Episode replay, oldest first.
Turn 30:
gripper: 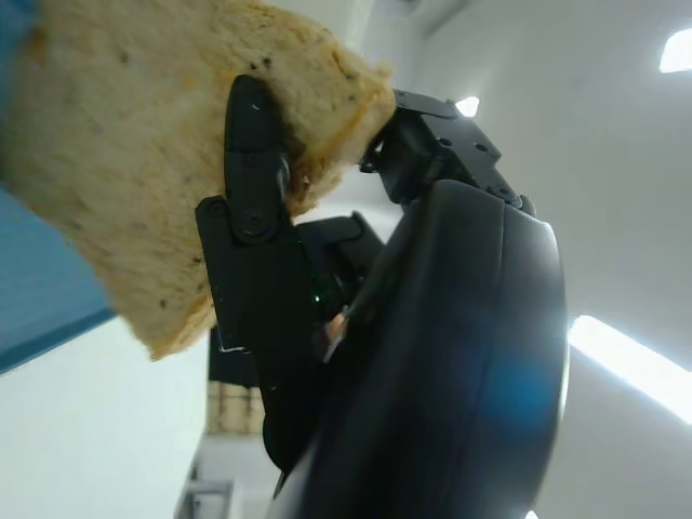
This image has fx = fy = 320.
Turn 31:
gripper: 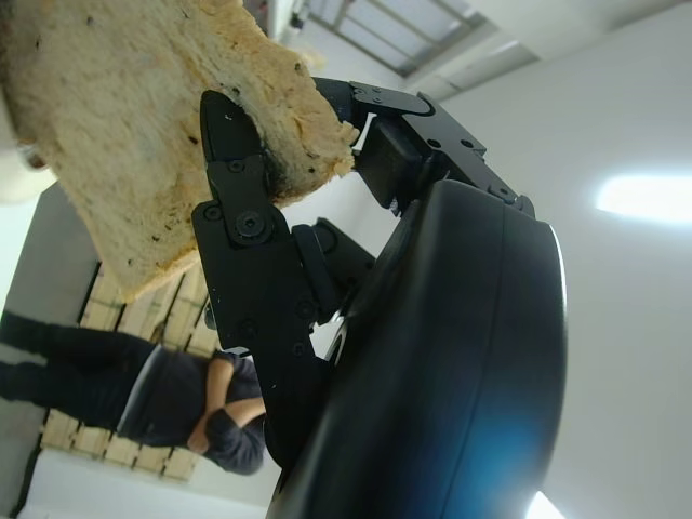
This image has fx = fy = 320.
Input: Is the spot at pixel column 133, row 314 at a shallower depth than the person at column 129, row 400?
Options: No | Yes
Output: No
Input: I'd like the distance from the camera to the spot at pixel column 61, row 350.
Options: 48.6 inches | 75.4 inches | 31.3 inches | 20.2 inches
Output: 48.6 inches
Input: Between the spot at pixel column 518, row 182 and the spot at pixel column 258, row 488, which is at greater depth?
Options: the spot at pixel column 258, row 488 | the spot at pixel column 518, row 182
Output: the spot at pixel column 258, row 488
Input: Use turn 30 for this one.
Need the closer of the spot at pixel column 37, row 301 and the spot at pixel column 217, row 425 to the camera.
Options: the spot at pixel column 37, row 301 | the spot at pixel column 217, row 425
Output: the spot at pixel column 37, row 301
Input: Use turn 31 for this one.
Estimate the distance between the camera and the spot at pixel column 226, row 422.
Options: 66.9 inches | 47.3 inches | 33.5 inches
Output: 47.3 inches
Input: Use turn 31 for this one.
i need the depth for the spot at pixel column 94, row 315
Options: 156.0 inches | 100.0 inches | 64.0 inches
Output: 100.0 inches
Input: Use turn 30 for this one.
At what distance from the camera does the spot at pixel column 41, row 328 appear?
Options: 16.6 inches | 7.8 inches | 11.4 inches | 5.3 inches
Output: 7.8 inches
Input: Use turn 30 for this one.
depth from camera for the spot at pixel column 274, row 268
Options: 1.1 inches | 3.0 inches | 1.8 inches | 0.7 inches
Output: 3.0 inches
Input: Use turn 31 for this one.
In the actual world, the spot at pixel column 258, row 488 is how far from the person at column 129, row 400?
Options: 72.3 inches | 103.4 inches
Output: 103.4 inches
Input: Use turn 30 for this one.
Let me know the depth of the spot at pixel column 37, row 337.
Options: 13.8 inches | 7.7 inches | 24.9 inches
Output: 7.7 inches
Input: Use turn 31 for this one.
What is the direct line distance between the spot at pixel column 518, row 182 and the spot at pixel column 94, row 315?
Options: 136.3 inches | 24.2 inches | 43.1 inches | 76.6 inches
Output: 136.3 inches
